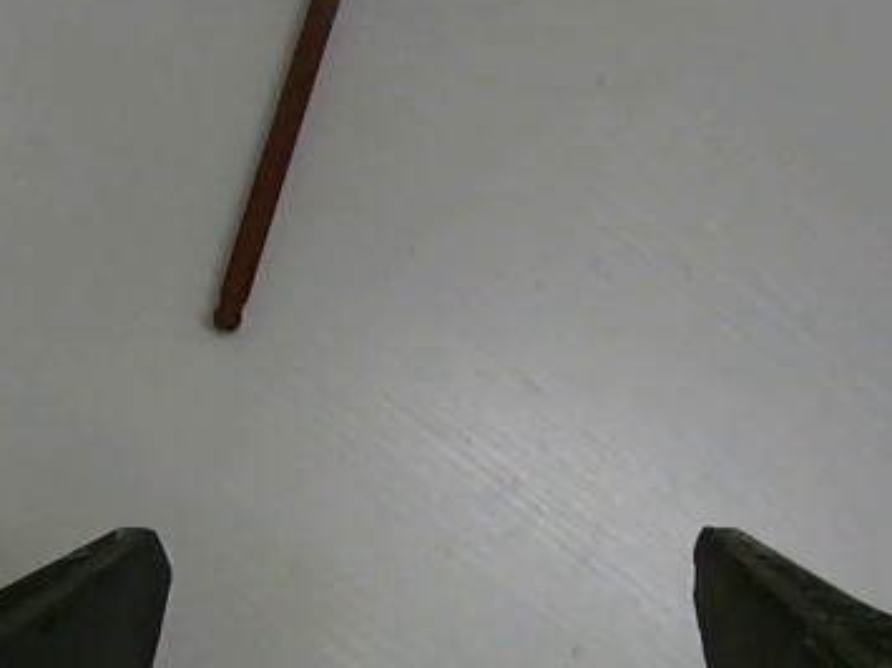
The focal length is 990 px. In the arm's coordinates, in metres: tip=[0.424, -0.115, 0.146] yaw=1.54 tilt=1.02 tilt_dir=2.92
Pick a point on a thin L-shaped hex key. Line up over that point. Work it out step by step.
Thin L-shaped hex key: at (295, 86)
Spot straight below the gripper: (300, 547)
Error right in the image ≈ -0.005 m
Error up in the image ≈ 0.129 m
Image right, in the arm's axes = (cos(yaw), sin(yaw)) = (cos(1.54), sin(1.54)) = (0.031, 1.000)
Image up, in the arm's axes = (-sin(yaw), cos(yaw)) = (-1.000, 0.031)
Move = error right × image right + error up × image up = -0.005 × (0.031, 1.000) + 0.129 × (-1.000, 0.031) = (-0.129, -0.001) m
Target = tip + move = (0.424, -0.115) + (-0.129, -0.001) = (0.295, -0.116) m
Length of the move = √((-0.129)² + (-0.001)²) = 0.129 m
Lined up already (within 0.02 m)? 0.129 ≥ 0.02, so no
